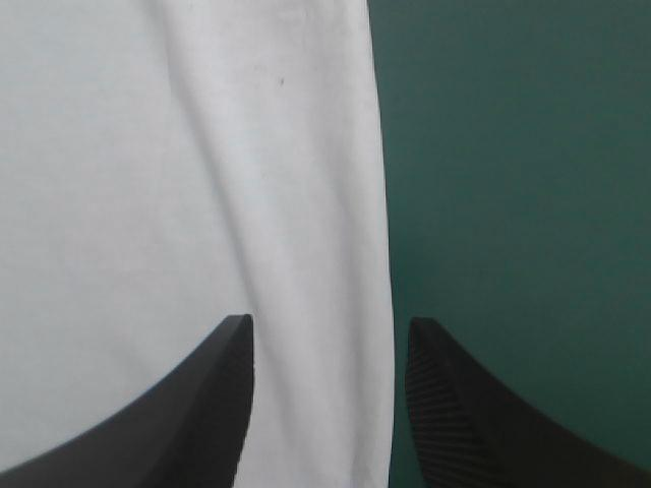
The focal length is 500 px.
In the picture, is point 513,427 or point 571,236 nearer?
point 513,427

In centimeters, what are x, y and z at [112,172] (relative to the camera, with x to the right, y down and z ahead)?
(-11.9, -2.7, 28.4)

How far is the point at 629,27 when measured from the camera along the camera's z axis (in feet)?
0.902

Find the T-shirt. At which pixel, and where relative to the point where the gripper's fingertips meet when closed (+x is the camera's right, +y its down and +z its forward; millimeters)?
(154, 154), offset (-97, -70, 161)

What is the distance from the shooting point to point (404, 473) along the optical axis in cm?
27.7

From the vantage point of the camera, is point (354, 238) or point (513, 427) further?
point (354, 238)

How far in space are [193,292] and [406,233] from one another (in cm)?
12.3

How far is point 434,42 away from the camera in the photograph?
0.916 feet

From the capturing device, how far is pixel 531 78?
27.7cm

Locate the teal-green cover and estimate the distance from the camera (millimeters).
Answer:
[509, 154], 276 millimeters

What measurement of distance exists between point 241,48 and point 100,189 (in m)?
0.112

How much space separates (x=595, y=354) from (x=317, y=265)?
15.7cm

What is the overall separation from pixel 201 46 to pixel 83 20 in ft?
0.227

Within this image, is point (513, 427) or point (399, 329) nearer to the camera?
point (513, 427)

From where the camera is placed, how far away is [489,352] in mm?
275

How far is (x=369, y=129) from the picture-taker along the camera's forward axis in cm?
27.9

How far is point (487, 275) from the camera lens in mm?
275

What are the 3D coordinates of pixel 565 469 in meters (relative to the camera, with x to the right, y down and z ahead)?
(0.030, 0.031, 0.063)

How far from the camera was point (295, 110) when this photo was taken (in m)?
0.281
